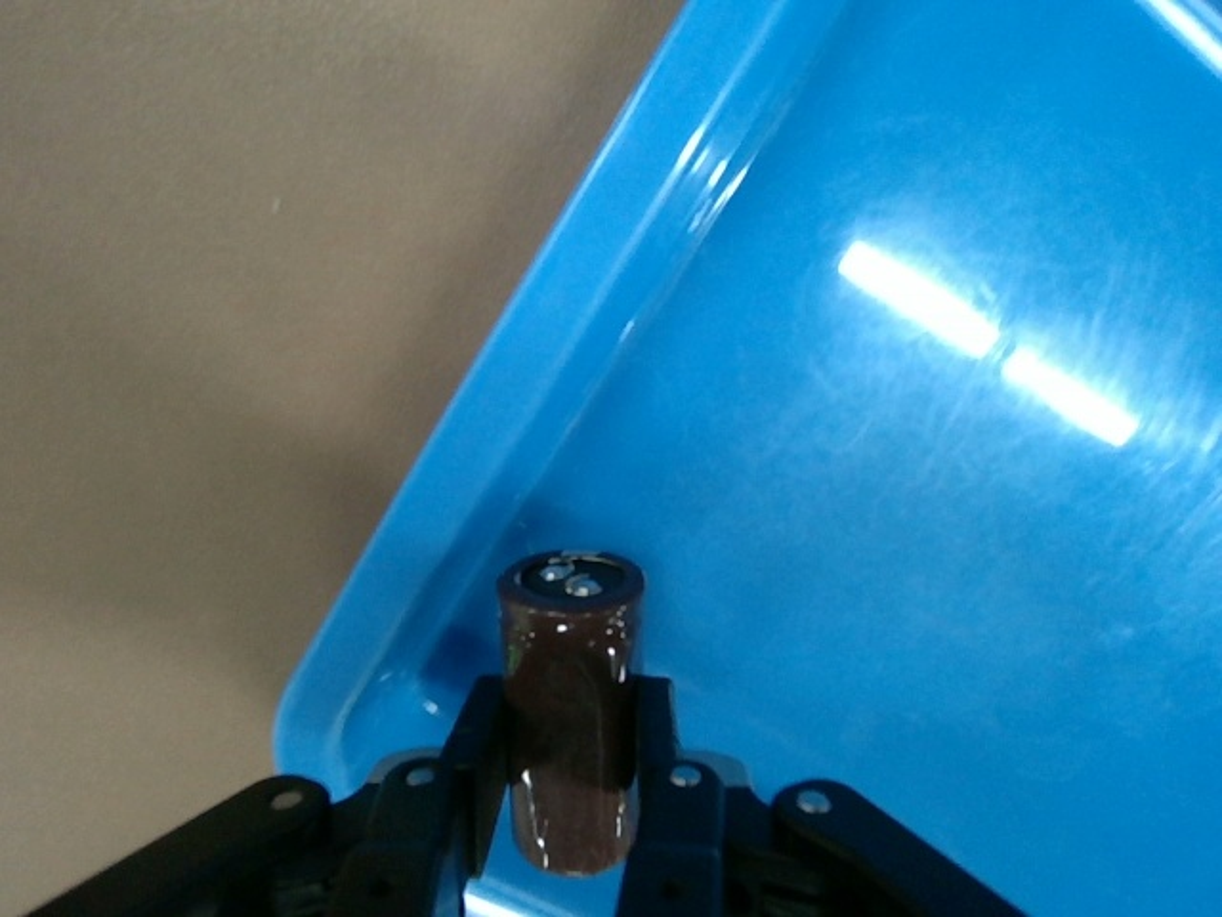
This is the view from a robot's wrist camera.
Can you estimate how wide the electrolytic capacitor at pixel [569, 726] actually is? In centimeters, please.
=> 2.4 centimeters
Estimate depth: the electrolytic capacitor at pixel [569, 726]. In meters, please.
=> 0.139 meters
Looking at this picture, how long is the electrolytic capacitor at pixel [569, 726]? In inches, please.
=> 2.5 inches
